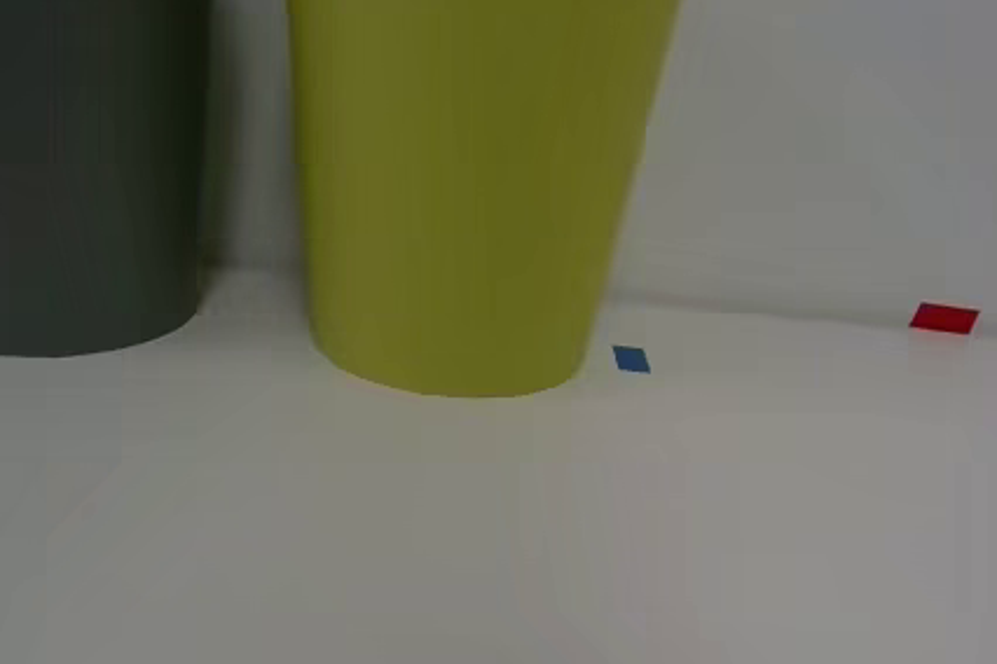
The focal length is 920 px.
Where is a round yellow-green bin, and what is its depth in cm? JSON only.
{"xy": [480, 136], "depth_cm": 40.0}
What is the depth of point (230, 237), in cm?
61.0
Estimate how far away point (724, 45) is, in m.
0.552
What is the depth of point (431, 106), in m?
0.394
